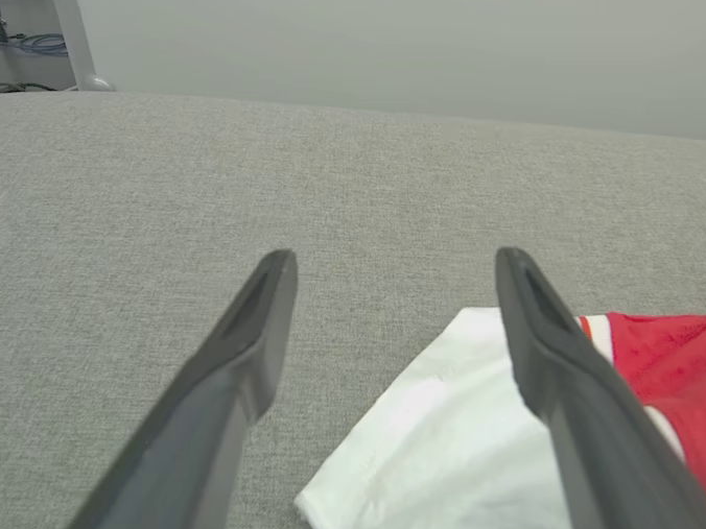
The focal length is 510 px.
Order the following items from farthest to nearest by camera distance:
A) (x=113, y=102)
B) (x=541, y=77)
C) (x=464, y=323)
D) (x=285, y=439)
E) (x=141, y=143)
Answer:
(x=541, y=77) > (x=113, y=102) > (x=141, y=143) > (x=464, y=323) > (x=285, y=439)

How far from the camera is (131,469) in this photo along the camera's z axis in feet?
0.212

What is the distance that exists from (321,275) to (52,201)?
161 millimetres

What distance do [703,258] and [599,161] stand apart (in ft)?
0.363

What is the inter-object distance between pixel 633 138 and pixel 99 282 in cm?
41.6

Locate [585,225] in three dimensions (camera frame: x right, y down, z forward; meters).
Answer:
(0.141, -0.024, 0.302)

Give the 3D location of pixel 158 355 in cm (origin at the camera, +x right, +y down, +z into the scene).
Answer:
(-8.2, 3.8, 22.3)

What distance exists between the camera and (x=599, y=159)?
372 millimetres

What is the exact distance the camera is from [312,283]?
0.255 metres

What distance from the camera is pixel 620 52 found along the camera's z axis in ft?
1.890

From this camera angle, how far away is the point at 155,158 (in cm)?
32.7

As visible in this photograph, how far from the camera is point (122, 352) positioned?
0.223 metres

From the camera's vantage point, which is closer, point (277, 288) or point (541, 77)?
point (277, 288)

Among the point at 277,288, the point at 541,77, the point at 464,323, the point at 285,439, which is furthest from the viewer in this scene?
the point at 541,77

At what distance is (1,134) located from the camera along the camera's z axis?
344mm

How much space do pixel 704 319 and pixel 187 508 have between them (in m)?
0.253

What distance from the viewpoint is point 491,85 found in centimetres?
61.6

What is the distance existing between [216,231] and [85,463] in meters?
0.128

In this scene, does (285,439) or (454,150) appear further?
(454,150)

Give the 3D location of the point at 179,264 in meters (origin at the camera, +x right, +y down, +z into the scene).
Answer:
(-0.086, 0.000, 0.259)

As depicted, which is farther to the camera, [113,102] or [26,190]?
[113,102]

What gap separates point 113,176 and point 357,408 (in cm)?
20.8

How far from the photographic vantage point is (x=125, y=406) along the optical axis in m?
0.207
